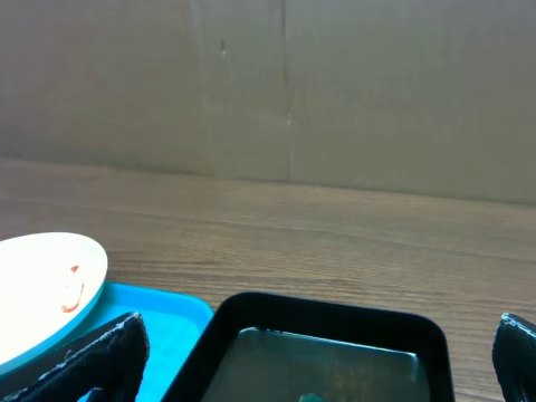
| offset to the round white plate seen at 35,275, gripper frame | 0.302 m left, 0.160 m down, 0.238 m forward |
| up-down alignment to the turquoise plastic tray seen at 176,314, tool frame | 0.175 m down |
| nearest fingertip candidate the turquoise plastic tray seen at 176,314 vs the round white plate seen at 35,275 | the turquoise plastic tray |
